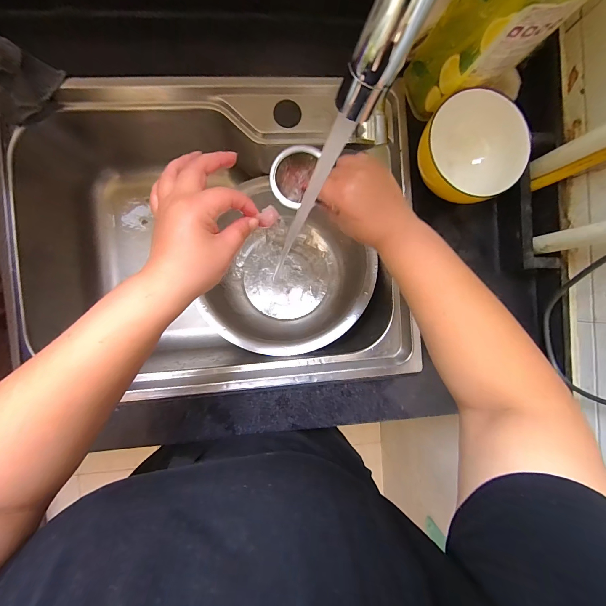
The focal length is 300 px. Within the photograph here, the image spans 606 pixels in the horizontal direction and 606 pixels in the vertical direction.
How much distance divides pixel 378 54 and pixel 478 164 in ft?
1.146

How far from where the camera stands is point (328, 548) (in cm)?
19.0

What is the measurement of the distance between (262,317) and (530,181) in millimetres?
465

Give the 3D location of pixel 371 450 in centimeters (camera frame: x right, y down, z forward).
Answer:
(29.1, 62.3, 126.8)

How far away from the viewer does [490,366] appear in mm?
256

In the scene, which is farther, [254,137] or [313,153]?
[254,137]

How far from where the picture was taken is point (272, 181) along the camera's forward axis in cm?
36.1

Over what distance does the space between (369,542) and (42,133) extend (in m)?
0.613

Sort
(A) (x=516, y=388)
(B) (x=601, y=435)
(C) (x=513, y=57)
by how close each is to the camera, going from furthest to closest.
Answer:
(B) (x=601, y=435) → (C) (x=513, y=57) → (A) (x=516, y=388)

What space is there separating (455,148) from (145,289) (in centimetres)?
42.3

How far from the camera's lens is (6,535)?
0.197m

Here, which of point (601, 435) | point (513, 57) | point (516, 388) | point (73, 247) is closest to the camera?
point (516, 388)

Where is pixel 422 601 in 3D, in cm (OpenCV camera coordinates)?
(6.8, 16.8, 16.9)

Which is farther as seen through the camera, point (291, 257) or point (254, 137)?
point (291, 257)

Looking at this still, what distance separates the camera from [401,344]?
1.478 ft

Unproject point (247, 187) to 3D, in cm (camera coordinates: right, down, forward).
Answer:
(-9.6, -20.0, 52.0)

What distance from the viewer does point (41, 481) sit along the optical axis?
0.708 ft

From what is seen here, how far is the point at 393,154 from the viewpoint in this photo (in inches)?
17.31

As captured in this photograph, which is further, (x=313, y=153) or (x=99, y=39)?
(x=99, y=39)

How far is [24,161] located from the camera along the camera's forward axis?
1.350 ft

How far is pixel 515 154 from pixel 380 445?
1203mm

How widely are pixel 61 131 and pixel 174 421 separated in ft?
1.497

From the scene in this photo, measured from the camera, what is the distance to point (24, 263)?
41.3 centimetres
